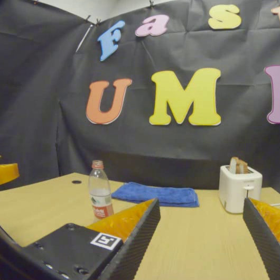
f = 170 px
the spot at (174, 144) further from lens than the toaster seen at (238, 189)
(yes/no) yes
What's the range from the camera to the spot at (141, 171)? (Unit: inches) Somewhere near 33.3 in.
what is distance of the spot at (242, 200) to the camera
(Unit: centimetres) The spot at (242, 200) sits about 44.7 cm away.
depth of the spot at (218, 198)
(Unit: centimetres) Its depth is about 61.7 cm.
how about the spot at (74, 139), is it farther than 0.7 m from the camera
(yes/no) yes
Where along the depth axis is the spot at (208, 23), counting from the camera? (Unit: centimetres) I'd say 69.4 cm.
